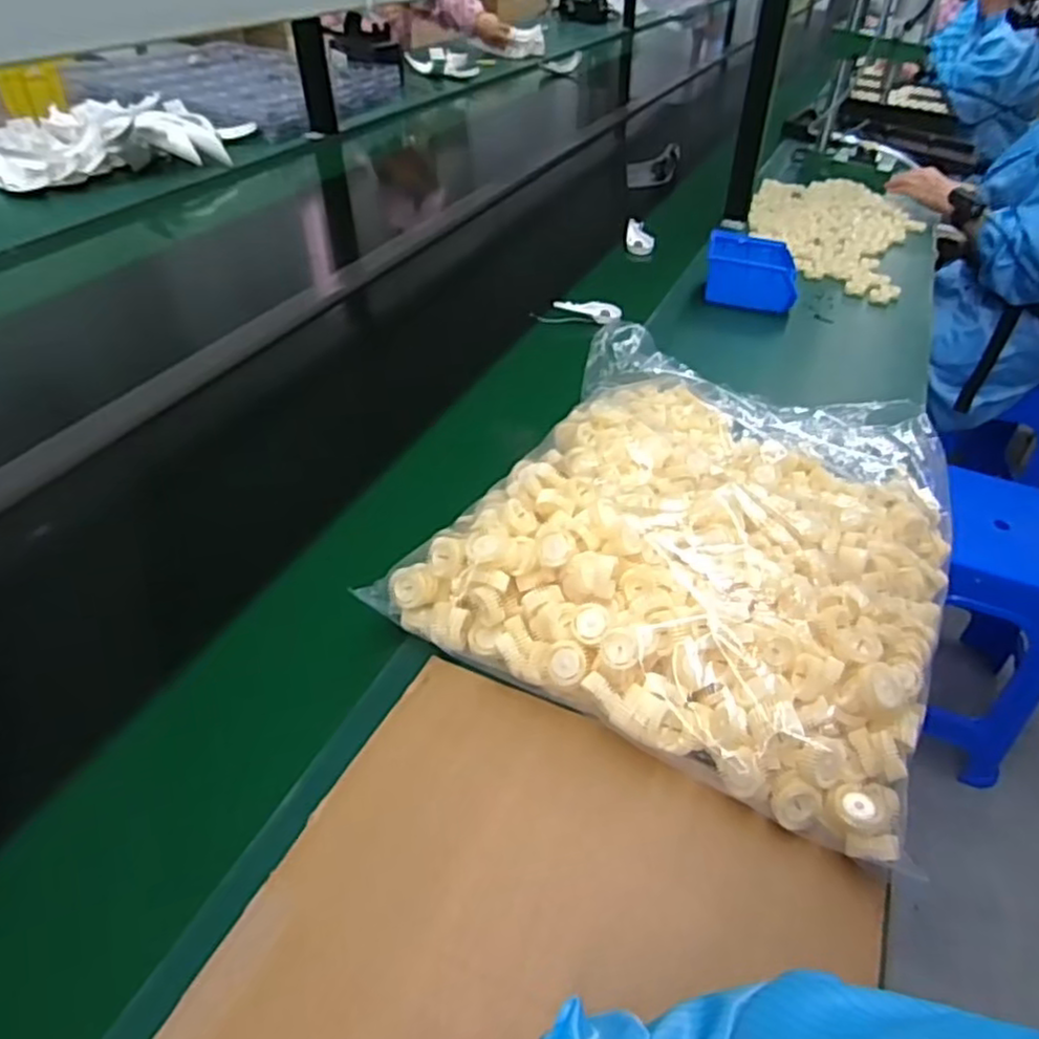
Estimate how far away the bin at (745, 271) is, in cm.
105.9
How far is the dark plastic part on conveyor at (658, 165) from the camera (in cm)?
146.8
